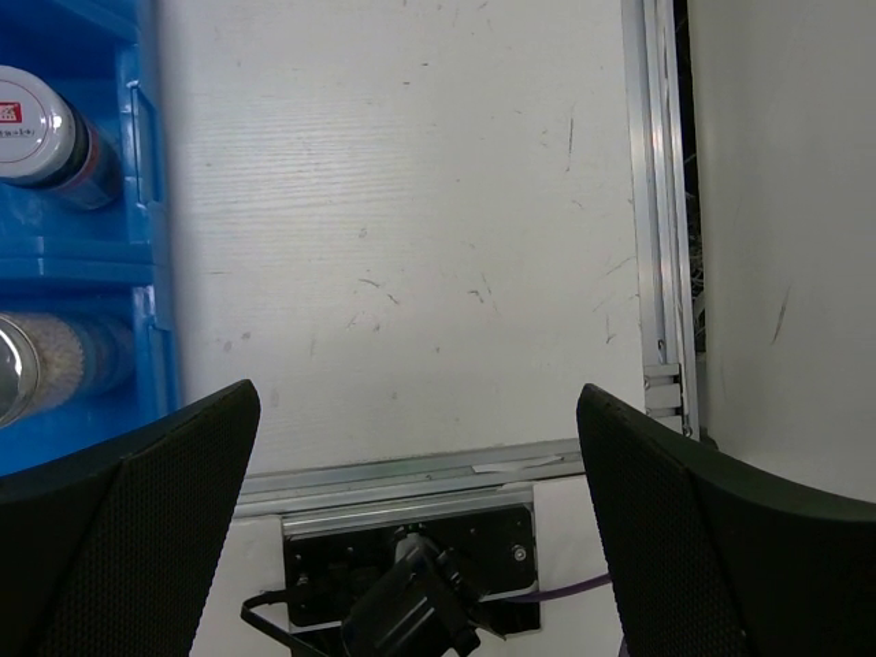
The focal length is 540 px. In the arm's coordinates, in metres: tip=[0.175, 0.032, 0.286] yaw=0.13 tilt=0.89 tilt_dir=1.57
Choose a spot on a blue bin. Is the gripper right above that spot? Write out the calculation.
Blue bin: at (101, 260)
Spot straight below the gripper: (372, 354)
Offset right in the picture: about -0.161 m
Offset up in the picture: about 0.057 m
Picture right, in the arm's axes = (cos(yaw), sin(yaw)) = (cos(0.13), sin(0.13)) = (0.992, 0.130)
Picture up, in the arm's axes = (-sin(yaw), cos(yaw)) = (-0.130, 0.992)
Move = offset right * picture right + offset up * picture up = -0.161 * (0.992, 0.130) + 0.057 * (-0.130, 0.992) = (-0.167, 0.036) m
New position = tip + move = (0.175, 0.032) + (-0.167, 0.036) = (0.008, 0.068) m
Distance to move = sqrt((-0.167)^2 + 0.036^2) = 0.171 m
Lined up (within 0.02 m)? 0.171 >= 0.02, so no
